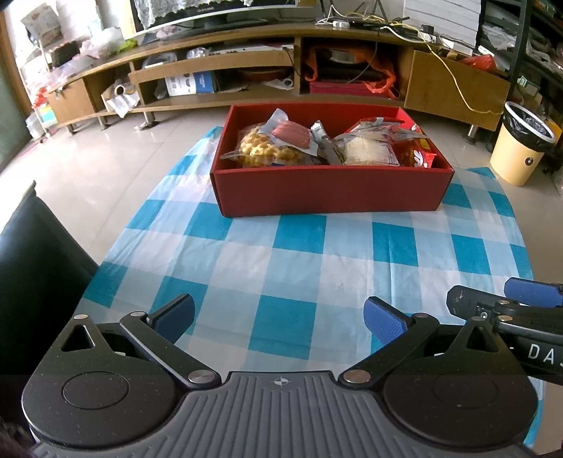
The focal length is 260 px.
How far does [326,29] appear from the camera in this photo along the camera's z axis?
2.206 ft

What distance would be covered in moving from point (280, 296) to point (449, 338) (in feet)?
0.615

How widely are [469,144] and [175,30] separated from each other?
1506 mm

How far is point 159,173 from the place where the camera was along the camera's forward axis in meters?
0.845

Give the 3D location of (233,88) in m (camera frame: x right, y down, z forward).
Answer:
(-0.195, -0.614, 0.951)

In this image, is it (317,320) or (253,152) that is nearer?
(317,320)

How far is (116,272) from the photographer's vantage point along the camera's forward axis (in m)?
0.274

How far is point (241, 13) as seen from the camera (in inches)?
34.07

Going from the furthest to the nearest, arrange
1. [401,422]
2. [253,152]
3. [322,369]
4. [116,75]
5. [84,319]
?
[116,75], [253,152], [322,369], [84,319], [401,422]

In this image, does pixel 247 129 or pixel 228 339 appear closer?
pixel 228 339

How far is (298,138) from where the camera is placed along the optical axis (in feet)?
0.919

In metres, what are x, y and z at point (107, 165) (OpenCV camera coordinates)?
(-0.751, -0.317, 0.931)

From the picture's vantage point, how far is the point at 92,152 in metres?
1.034

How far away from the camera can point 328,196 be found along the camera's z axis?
0.292 m

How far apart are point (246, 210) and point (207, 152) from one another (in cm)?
17.5

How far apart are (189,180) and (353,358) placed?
1.040ft

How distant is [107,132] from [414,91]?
1481 millimetres

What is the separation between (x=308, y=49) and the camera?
0.766 metres

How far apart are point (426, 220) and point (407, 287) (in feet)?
0.349

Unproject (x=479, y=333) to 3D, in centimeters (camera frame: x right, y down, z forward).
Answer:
(7.2, 3.4, 7.0)

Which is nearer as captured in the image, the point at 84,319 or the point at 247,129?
the point at 84,319

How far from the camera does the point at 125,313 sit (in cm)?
24.3

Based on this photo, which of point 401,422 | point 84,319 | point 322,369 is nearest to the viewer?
point 401,422
